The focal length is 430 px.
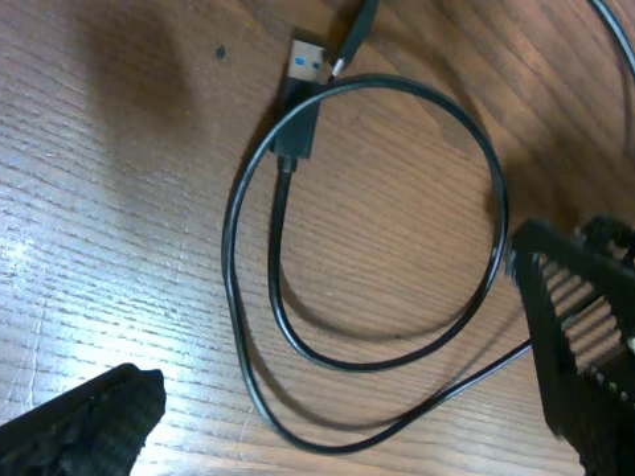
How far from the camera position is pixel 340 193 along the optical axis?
177 millimetres

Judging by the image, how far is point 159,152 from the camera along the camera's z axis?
0.151m

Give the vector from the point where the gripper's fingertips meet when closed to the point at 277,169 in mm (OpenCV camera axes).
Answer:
(-24, -60, 71)

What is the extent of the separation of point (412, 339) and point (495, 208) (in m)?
0.079

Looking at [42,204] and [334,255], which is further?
[334,255]

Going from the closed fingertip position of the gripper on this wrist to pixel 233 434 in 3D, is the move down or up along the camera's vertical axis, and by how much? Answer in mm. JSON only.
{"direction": "down", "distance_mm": 57}

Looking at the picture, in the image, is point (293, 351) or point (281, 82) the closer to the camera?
point (281, 82)

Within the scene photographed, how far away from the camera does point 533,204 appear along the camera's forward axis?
0.701 feet

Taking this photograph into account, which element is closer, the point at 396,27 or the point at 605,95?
the point at 396,27

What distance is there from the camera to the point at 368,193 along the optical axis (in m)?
0.181

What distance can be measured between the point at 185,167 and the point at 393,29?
0.092 metres

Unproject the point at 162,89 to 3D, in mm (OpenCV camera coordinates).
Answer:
(-50, -48, 145)

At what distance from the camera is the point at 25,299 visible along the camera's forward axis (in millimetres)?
154

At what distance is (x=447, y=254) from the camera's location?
207 mm

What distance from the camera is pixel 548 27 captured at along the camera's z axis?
181mm

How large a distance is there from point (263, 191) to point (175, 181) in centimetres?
3.1

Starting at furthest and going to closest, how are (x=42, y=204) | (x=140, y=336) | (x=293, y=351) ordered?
1. (x=293, y=351)
2. (x=140, y=336)
3. (x=42, y=204)

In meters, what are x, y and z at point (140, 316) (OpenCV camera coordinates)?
(-0.066, 0.030, 0.169)

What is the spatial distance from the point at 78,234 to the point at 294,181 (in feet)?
0.249

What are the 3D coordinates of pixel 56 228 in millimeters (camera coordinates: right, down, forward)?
(-85, -3, 149)

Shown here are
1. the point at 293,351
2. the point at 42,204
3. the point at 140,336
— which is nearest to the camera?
the point at 42,204

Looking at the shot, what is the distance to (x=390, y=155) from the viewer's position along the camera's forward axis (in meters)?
0.179

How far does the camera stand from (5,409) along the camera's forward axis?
16.5cm

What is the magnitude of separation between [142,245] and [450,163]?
0.131 m

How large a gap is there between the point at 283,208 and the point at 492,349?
0.156m

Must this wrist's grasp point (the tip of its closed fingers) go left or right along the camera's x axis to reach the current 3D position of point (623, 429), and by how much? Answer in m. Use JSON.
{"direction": "right", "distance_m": 0.046}

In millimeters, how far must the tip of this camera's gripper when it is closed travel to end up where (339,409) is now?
134
